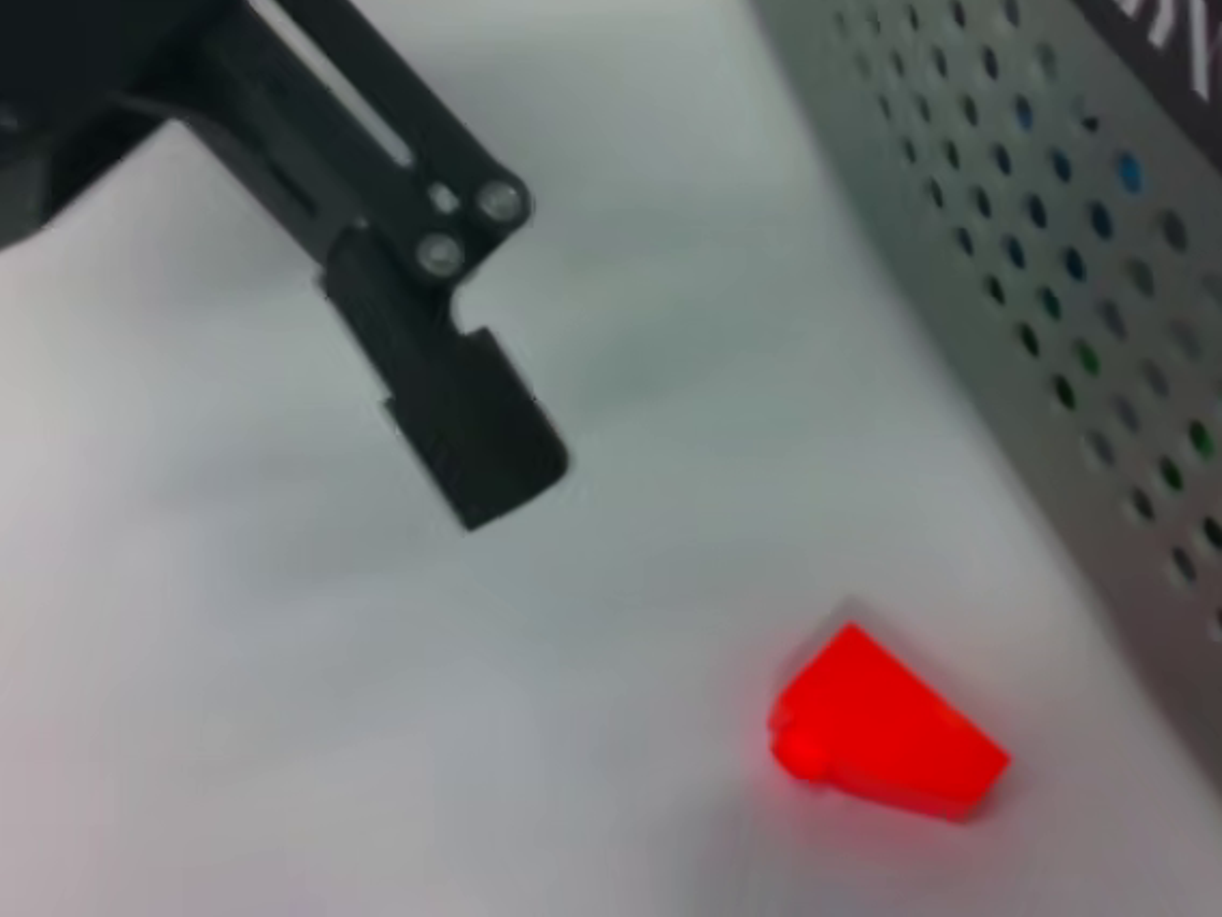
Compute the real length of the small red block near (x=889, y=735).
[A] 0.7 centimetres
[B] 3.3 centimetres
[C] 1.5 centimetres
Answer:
[B] 3.3 centimetres
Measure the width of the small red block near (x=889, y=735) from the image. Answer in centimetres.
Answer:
2.1 centimetres.
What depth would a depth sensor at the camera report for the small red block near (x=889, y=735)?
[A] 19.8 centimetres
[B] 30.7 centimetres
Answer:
[A] 19.8 centimetres
